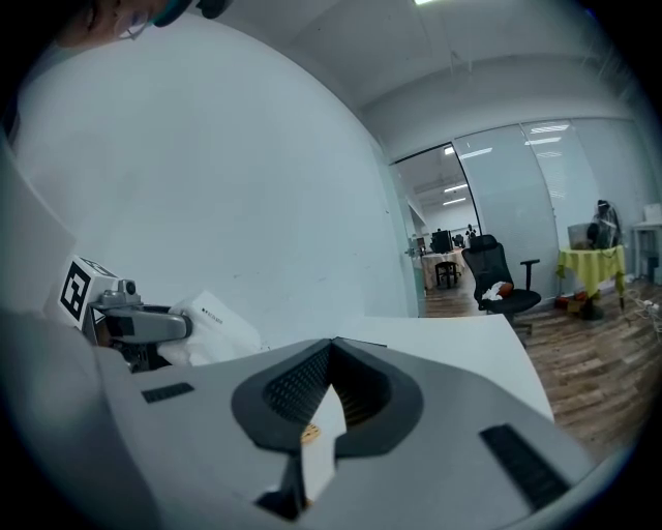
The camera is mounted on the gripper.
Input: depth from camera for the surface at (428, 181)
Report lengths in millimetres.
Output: 3059 millimetres
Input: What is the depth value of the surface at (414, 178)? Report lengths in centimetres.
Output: 317.3 centimetres
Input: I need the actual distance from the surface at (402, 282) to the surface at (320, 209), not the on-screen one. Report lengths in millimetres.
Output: 1064 millimetres
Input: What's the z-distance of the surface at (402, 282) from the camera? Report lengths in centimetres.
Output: 132.5 centimetres
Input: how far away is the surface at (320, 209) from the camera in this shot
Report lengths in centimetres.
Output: 60.9 centimetres
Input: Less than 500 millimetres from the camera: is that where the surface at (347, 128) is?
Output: Nope
